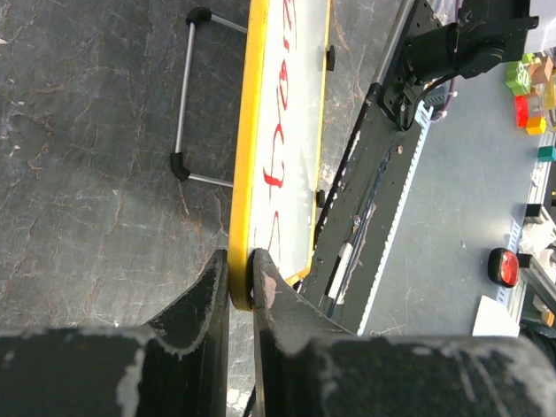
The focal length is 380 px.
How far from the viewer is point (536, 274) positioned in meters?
0.793

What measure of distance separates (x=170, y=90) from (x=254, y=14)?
0.698ft

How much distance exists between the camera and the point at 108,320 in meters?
0.289

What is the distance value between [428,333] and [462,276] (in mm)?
127

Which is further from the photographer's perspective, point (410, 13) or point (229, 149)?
point (410, 13)

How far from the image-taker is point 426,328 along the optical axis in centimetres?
58.0

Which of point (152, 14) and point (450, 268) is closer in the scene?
point (152, 14)

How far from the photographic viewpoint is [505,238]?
76.2 cm

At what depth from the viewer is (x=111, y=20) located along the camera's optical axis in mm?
293

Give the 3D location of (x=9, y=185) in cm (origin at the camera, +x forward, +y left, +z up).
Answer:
(24.8, 18.6, 1.6)

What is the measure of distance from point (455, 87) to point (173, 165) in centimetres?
52.3

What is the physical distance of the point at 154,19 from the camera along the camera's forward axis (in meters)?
0.316

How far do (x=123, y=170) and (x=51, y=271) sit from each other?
0.093 metres

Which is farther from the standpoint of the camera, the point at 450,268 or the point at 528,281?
the point at 528,281

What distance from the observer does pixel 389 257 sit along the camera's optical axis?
525 mm

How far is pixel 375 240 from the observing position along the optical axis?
19.75 inches

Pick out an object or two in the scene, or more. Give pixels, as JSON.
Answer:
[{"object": "wire stand", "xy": [183, 94]}]

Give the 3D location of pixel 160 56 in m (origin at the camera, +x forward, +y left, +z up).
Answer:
(0.320, 0.101, 0.130)
